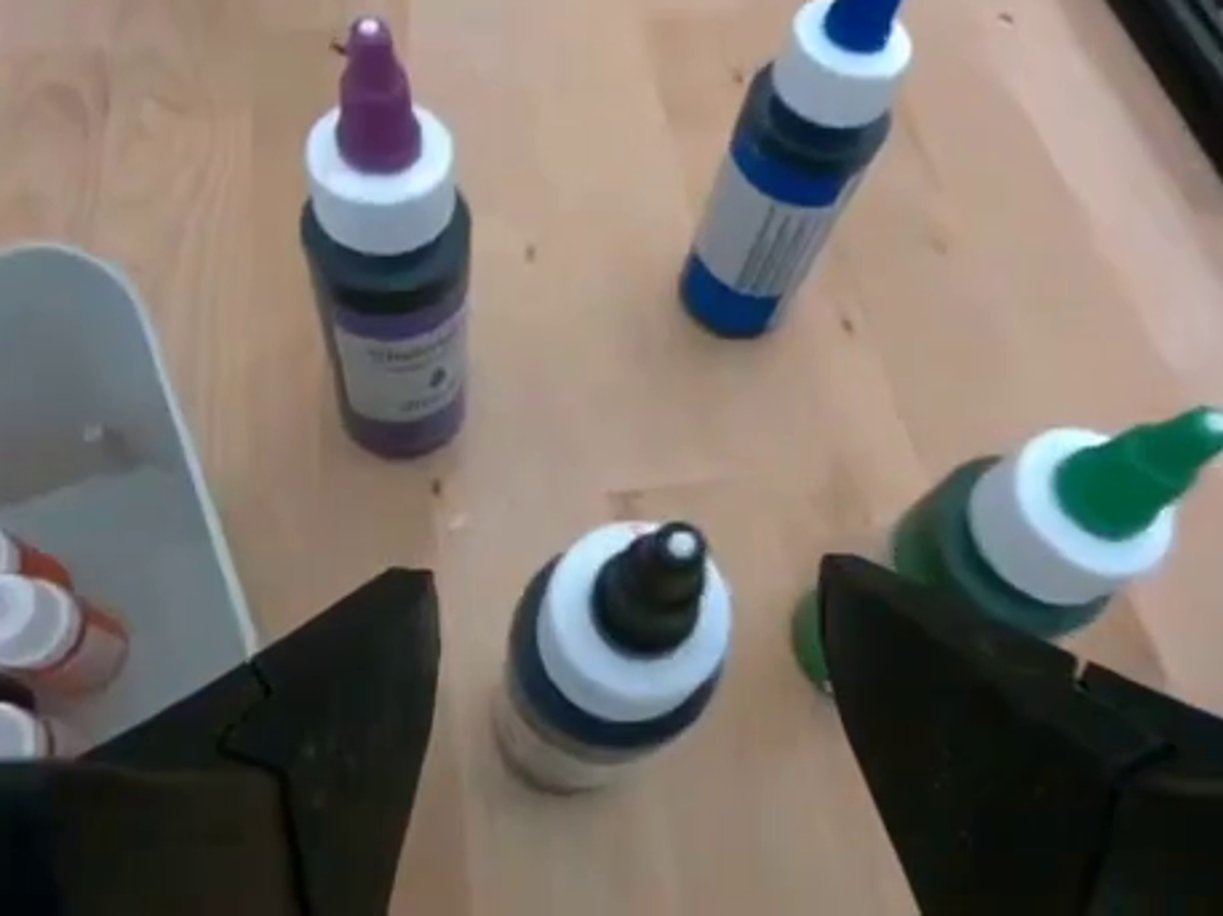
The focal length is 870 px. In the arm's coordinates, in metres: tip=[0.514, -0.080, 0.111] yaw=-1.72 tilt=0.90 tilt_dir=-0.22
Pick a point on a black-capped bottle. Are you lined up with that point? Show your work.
Black-capped bottle: at (615, 655)
Going straight down, the gripper lands at: (629, 594)
Offset right in the image ≈ 0.000 m
Offset up in the image ≈ -0.005 m
Image right, in the arm's axes = (cos(yaw), sin(yaw)) = (cos(-1.72), sin(-1.72)) = (-0.149, -0.989)
Image up, in the arm's axes = (-sin(yaw), cos(yaw)) = (0.989, -0.149)
Move = offset right * image right + offset up * image up = 0.000 * (-0.149, -0.989) + (-0.005) * (0.989, -0.149) = (-0.005, 0.001) m
Target = tip + move = (0.514, -0.080) + (-0.005, 0.001) = (0.509, -0.079) m
Distance to move = sqrt((-0.005)^2 + 0.001^2) = 0.005 m
Lined up (within 0.02 m)? 0.005 < 0.02, so yes
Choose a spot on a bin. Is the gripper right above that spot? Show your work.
Bin: at (65, 383)
Going straight down, the gripper lands at: (629, 594)
Offset right in the image ≈ -0.111 m
Offset up in the image ≈ 0.065 m
Image right, in the arm's axes = (cos(yaw), sin(yaw)) = (cos(-1.72), sin(-1.72)) = (-0.149, -0.989)
Image up, in the arm's axes = (-sin(yaw), cos(yaw)) = (0.989, -0.149)
Move = offset right * image right + offset up * image up = -0.111 * (-0.149, -0.989) + 0.065 * (0.989, -0.149) = (0.081, 0.100) m
Target = tip + move = (0.514, -0.080) + (0.081, 0.100) = (0.595, 0.020) m
Distance to move = sqrt(0.081^2 + 0.100^2) = 0.129 m
Lined up (within 0.02 m)? 0.129 >= 0.02, so no
